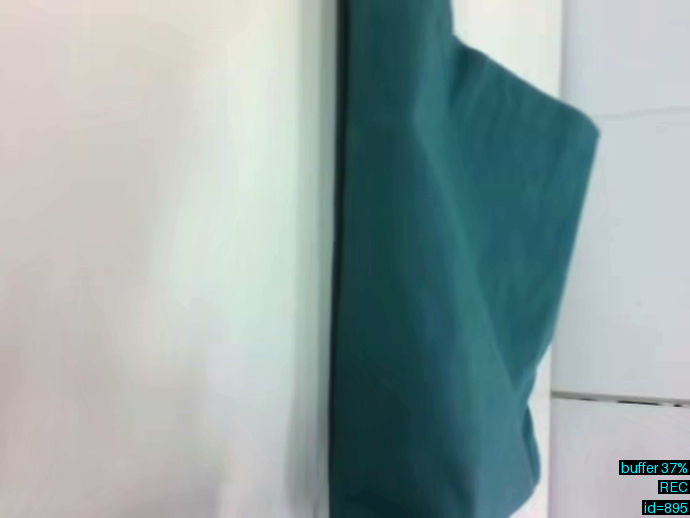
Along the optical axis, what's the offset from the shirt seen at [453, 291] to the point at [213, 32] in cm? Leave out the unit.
-5

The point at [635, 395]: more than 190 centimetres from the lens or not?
nope

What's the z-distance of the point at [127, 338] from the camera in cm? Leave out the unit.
15

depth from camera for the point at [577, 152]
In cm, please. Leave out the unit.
35

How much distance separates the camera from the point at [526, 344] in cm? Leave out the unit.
36

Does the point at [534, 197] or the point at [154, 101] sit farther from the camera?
point at [534, 197]

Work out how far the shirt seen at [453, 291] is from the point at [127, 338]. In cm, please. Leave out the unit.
12

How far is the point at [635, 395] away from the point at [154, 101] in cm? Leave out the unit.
73

